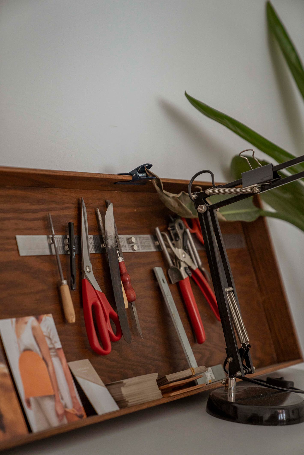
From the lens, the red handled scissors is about 0.783 meters away.
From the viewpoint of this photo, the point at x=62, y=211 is 0.829 meters away.
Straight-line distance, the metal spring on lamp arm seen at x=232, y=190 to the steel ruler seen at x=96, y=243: 0.232 meters.
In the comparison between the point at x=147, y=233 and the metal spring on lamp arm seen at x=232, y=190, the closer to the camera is the metal spring on lamp arm seen at x=232, y=190.
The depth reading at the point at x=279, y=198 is 1.068 meters.
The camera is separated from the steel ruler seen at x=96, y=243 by 0.844 meters.
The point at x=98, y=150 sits 0.932 meters from the camera.
